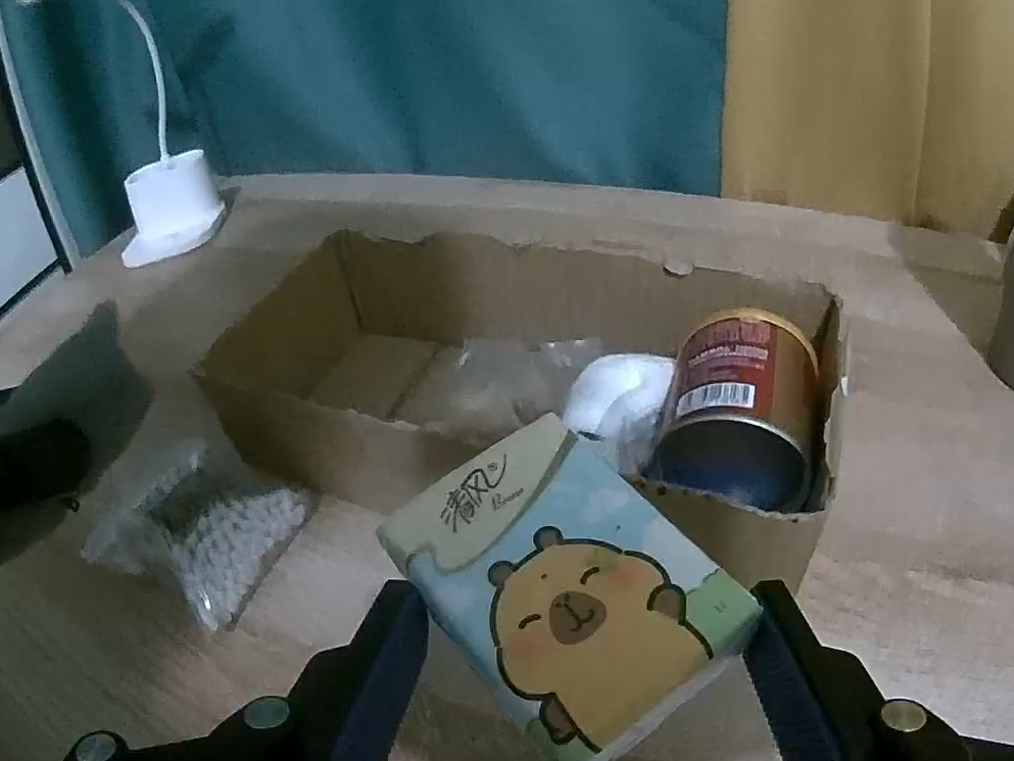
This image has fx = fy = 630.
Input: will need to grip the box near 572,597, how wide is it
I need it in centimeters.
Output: I'd put it at 4.4 cm.
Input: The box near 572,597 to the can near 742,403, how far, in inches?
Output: Roughly 4.2 in.
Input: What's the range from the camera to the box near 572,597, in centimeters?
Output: 10.7 cm, roughly.
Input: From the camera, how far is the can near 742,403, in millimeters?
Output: The camera is 194 mm from the can near 742,403.
